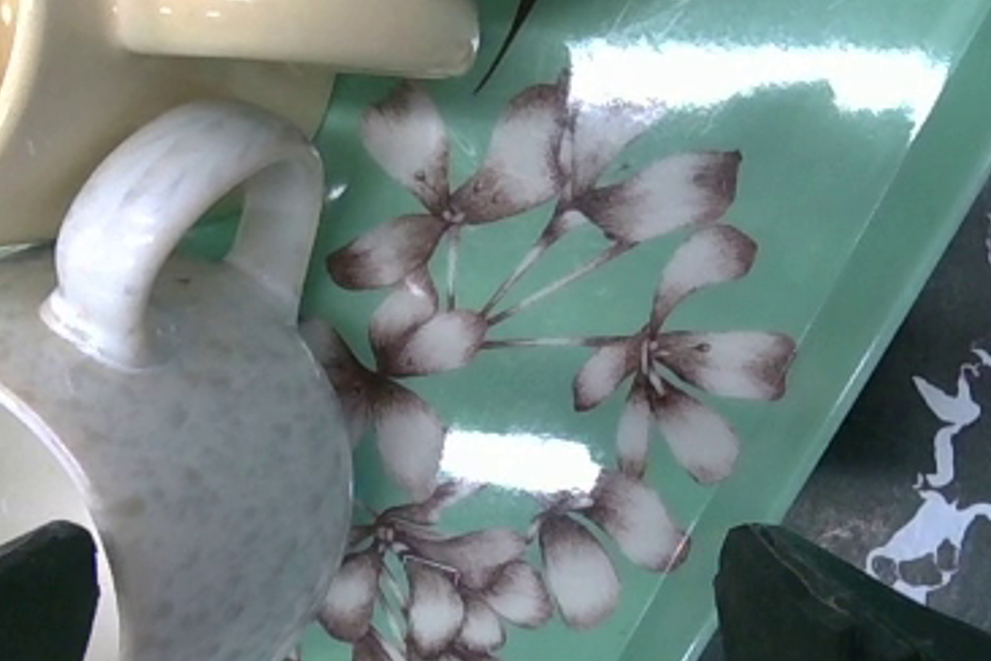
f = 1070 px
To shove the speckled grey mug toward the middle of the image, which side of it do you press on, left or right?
left
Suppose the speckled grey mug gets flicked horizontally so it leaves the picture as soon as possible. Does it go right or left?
left
